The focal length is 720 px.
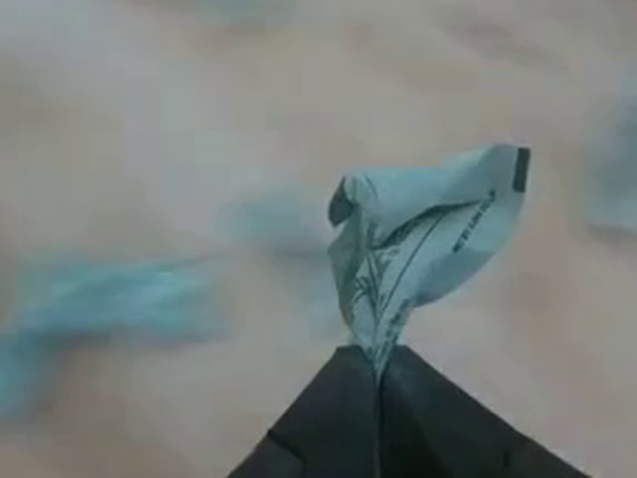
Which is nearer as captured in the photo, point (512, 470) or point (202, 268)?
point (512, 470)

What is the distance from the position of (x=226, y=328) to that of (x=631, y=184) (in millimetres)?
139

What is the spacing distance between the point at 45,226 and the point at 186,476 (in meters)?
0.102

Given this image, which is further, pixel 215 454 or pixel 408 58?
pixel 408 58

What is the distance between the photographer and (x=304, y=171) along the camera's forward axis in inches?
9.79

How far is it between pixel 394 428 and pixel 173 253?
0.170m

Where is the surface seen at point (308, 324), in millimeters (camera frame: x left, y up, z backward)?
(3, -27, -231)

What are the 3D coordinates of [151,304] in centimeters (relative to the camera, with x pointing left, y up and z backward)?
(5.3, -2.1, -22.8)

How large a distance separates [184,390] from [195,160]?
0.265ft

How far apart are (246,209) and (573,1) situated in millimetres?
137

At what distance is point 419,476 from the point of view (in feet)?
0.256

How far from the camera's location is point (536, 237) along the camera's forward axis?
0.760 feet

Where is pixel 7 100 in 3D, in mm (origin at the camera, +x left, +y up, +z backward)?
(119, 53, -273)

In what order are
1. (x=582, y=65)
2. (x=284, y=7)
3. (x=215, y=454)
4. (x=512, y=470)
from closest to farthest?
1. (x=512, y=470)
2. (x=215, y=454)
3. (x=582, y=65)
4. (x=284, y=7)

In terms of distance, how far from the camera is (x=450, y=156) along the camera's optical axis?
24.4 centimetres

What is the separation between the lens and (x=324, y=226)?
0.241m

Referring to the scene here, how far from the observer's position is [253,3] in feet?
0.896

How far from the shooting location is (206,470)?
0.220 metres

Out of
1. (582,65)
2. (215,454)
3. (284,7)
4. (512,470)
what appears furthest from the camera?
(284,7)

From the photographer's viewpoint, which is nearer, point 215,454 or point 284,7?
point 215,454

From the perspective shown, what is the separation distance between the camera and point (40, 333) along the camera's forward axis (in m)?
0.232

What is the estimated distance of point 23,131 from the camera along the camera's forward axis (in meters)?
0.268

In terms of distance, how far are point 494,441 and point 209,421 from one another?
164 millimetres
